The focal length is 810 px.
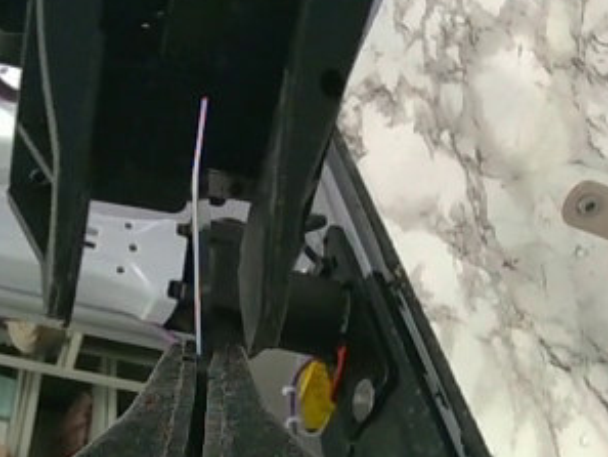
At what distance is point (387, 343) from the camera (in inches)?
21.93

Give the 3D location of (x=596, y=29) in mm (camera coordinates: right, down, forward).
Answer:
(155, -105, 440)

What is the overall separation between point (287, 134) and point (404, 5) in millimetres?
502

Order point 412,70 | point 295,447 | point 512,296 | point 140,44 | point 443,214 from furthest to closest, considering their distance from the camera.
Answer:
point 412,70, point 443,214, point 512,296, point 140,44, point 295,447

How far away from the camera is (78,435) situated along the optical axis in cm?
278.7

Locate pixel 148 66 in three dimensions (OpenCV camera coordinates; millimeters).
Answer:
(-48, -50, 247)

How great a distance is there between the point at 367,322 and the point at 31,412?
7.583ft

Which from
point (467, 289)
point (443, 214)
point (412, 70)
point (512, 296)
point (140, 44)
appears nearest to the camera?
point (140, 44)

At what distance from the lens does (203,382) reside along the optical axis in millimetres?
118

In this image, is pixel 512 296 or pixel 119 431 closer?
pixel 119 431

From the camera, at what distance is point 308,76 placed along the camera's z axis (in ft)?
0.770

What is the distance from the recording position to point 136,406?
107mm

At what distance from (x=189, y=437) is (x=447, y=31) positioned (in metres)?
0.551

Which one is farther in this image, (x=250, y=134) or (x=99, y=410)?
(x=99, y=410)

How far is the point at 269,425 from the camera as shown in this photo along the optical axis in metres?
0.100

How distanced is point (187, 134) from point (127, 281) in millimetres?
304

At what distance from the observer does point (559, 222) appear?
16.85 inches

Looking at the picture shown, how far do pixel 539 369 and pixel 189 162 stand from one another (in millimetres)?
234

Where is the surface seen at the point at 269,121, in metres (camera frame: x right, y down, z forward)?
(-0.012, -0.035, 0.263)

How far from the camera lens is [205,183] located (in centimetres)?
27.3

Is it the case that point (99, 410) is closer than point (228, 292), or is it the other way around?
point (228, 292)

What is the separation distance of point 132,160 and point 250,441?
7.19 inches

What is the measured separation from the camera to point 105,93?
248mm
